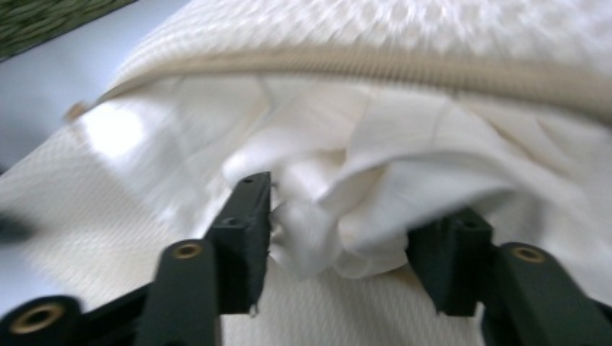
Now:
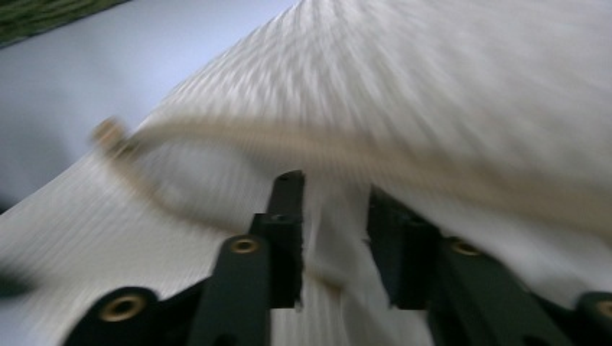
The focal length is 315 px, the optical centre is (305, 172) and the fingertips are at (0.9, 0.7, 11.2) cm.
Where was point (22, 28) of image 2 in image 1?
[4, 49]
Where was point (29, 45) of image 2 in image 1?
[10, 63]
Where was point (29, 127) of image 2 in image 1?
[18, 126]
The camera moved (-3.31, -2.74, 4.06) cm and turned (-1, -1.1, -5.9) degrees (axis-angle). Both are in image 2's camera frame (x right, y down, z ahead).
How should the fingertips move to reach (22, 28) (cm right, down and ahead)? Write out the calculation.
In image 1: (4, 49)
Lens distortion: small, but the parallax is too slight for a reliable depth
Estimated depth ~ 19.2 cm
Right of the camera ~ -17.4 cm
Down from the camera ~ -8.9 cm
Offset = (right, down, depth) - fingertips = (-17.4, -8.9, 19.2) - (0.9, 0.7, 11.2) = (-18.3, -9.6, 8.0) cm
Would the fingertips close on that exact spot? no
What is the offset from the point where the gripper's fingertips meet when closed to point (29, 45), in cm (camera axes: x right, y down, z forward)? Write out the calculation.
In image 1: (10, 63)
Lens distortion: small
Without the rotation = (10, 63) rotated by (1, 1.1, 5.9) degrees = (32, 30)
Shift in y = 30 - 45 = -15 px
Pixels from centre = 30 - 172 = -142 px
Depth = (focal length * move down - pixels from centre * move ahead) / shift = (315 * (-2.74) - (-142) * 4.06) / (-15) = (-863.1 - (-576.52)) / (-15) = -286.58 / (-15) = 19.1 cm
Right of the camera ~ -16.9 cm
Down from the camera ~ -7.8 cm
Offset = (right, down, depth) - fingertips = (-16.9, -7.8, 19.1) - (0.9, 0.7, 11.2) = (-17.8, -8.5, 7.9) cm
Would the fingertips close on that exact spot? no
